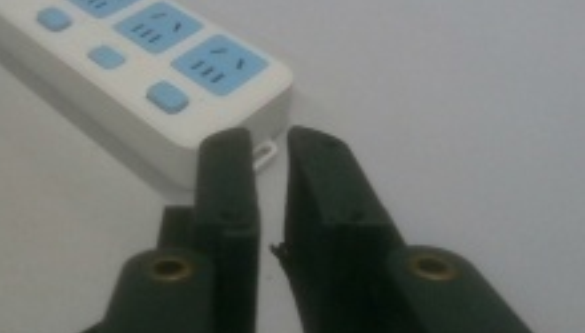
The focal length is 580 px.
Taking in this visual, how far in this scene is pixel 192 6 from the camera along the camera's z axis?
0.343m

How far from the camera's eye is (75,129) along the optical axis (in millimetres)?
267

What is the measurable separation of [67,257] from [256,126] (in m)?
0.096

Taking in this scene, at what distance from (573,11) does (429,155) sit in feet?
0.564

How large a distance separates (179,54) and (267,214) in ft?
0.281

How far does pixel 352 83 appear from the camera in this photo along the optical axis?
31.1cm

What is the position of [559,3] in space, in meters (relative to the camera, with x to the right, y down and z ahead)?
(0.167, -0.103, 0.384)

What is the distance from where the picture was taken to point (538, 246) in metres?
0.255

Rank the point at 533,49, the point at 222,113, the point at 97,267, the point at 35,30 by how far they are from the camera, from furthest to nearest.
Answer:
1. the point at 533,49
2. the point at 35,30
3. the point at 222,113
4. the point at 97,267

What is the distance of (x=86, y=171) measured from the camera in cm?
25.1

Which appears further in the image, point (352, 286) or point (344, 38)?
point (344, 38)

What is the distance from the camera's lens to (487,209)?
0.266 m

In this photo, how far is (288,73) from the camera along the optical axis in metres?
0.264

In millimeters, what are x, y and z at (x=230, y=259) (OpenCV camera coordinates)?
(-8, 12, 73)

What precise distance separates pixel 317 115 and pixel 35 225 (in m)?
0.143

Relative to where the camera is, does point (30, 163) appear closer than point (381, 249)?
No

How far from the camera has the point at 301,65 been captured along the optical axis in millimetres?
317

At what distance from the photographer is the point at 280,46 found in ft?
1.068

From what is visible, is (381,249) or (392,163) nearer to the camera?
(381,249)

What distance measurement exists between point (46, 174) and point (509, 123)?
0.739 feet

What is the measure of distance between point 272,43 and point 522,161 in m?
0.142

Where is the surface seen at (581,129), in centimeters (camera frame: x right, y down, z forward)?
(14.2, -1.9, 30.8)

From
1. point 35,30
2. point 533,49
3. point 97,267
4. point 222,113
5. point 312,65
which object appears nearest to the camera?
point 97,267
